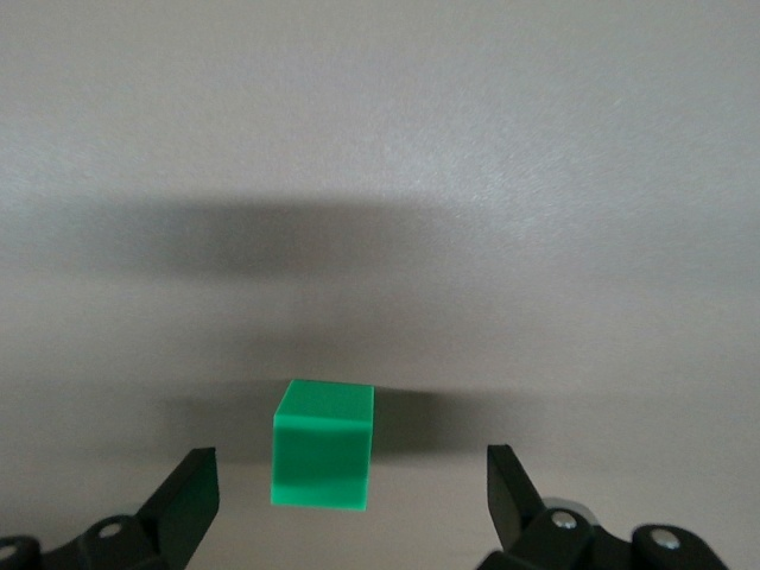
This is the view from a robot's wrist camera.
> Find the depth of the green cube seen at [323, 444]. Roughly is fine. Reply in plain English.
Roughly 6 in from the viewpoint.
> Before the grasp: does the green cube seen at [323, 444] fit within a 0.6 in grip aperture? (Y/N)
N.
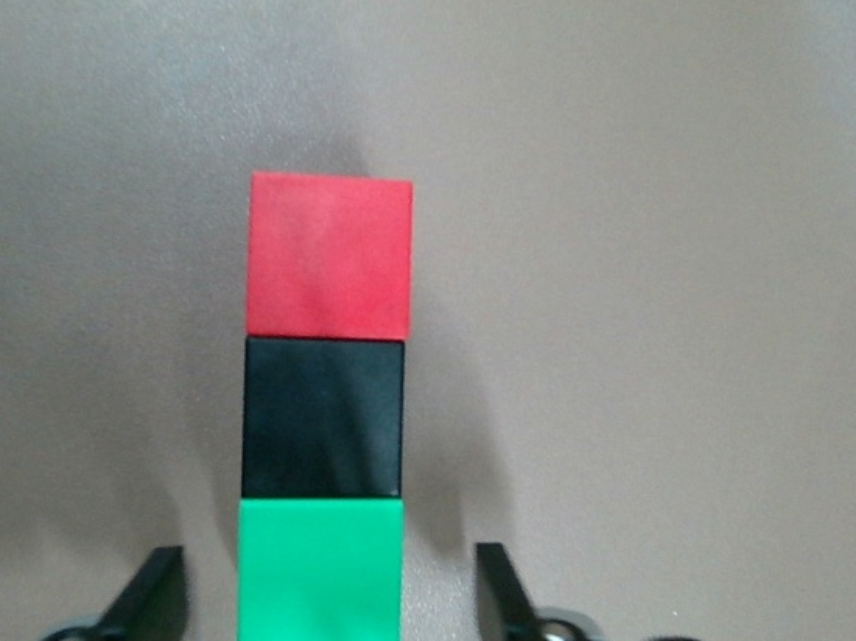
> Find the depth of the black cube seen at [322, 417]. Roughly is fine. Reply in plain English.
Roughly 5 in from the viewpoint.
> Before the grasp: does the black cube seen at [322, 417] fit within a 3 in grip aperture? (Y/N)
Y.
